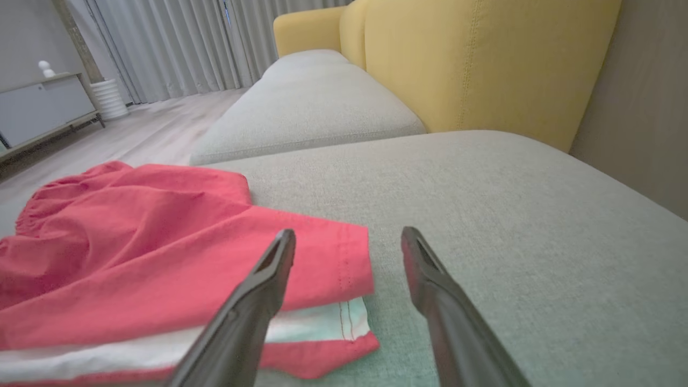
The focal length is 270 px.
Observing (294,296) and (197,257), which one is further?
(197,257)

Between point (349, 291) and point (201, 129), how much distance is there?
2.19m

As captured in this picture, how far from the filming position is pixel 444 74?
1.793 ft

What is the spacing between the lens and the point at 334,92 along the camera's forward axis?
0.77 metres

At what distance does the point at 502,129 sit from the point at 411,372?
56.2 cm

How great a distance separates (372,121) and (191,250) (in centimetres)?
50.2

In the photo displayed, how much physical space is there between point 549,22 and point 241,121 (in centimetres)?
65.1

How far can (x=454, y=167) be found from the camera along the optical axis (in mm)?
314

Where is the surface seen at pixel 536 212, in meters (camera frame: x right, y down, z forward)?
(0.174, -0.002, 0.237)

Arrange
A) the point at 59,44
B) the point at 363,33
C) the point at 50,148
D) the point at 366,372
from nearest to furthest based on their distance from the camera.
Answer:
1. the point at 366,372
2. the point at 363,33
3. the point at 50,148
4. the point at 59,44

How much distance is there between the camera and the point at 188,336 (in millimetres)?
151

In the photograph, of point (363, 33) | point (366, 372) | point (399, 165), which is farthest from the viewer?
point (363, 33)

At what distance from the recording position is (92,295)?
16.5 cm

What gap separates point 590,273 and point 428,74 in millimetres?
566

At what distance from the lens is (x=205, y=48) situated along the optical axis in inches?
119.29

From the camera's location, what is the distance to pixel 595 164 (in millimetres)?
556

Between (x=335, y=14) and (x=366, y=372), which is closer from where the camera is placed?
(x=366, y=372)

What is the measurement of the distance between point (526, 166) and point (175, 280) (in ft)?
1.21

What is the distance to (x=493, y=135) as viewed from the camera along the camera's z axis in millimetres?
428

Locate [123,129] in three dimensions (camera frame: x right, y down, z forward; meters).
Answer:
(-1.919, -0.743, 2.245)

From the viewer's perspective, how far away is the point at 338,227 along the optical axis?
0.18 meters

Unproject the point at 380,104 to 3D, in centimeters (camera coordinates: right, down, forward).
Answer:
(9.3, -28.2, 67.4)

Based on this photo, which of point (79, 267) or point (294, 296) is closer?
point (294, 296)
